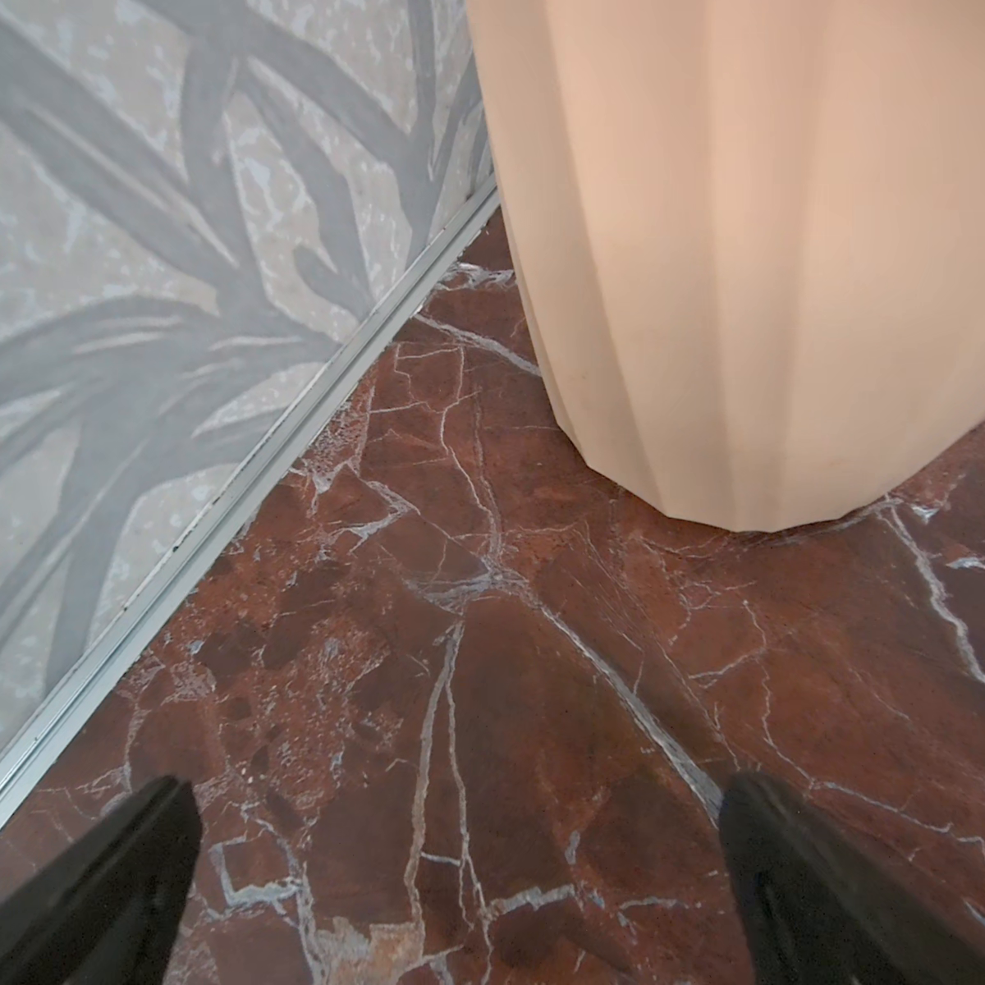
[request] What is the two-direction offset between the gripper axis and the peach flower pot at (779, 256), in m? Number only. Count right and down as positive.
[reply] (+0.058, -0.078)
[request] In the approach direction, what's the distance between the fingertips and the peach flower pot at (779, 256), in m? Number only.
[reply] 0.043
